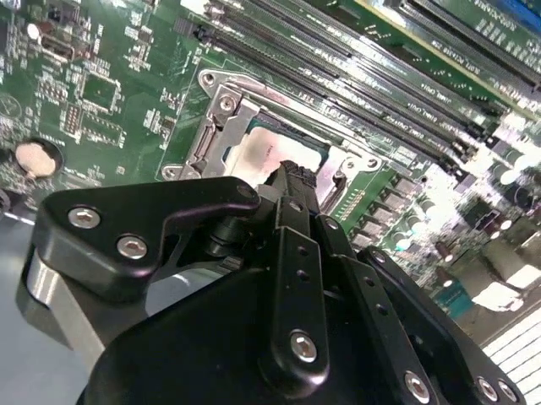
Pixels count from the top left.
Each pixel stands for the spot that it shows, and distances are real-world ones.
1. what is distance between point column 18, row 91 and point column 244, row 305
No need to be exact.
17 cm
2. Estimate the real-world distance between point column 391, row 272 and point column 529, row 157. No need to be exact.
13 cm
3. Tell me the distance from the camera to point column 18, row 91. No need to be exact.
16 cm
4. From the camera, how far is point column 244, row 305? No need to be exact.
7 cm
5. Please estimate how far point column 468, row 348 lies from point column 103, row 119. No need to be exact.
18 cm
